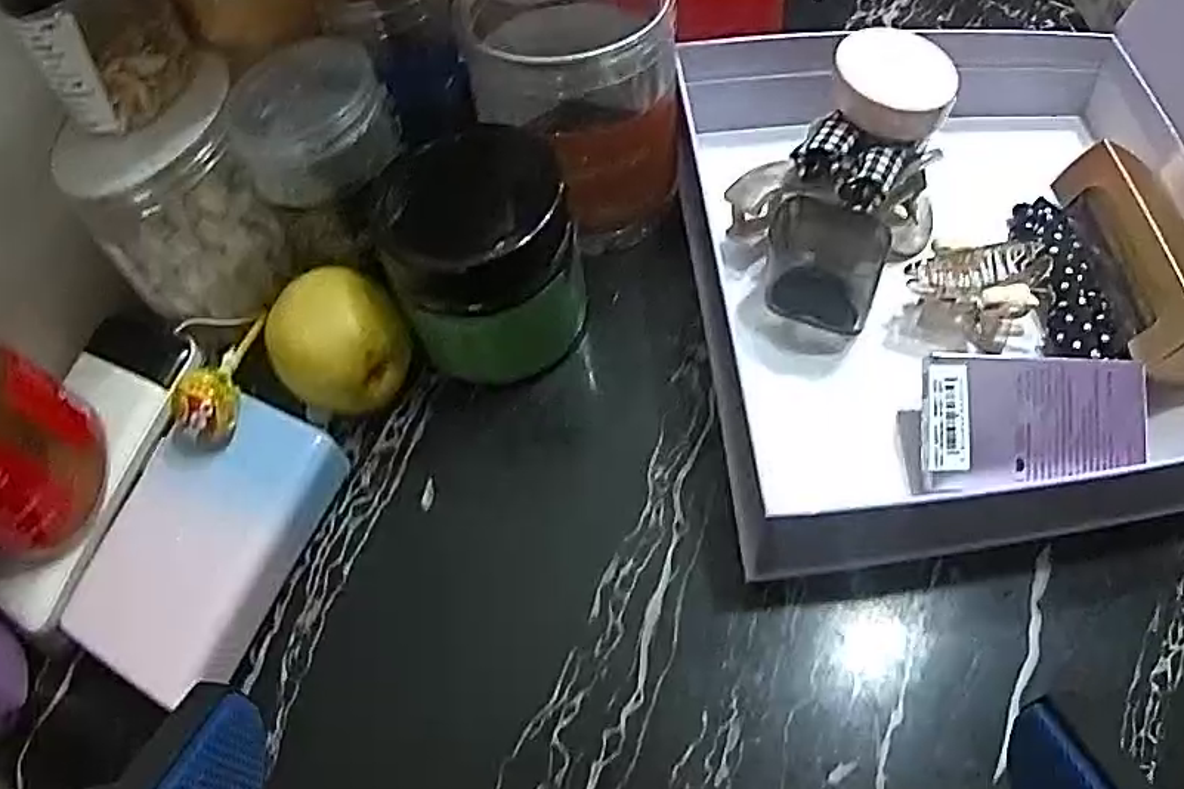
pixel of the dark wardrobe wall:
not in view
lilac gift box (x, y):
(1001, 529)
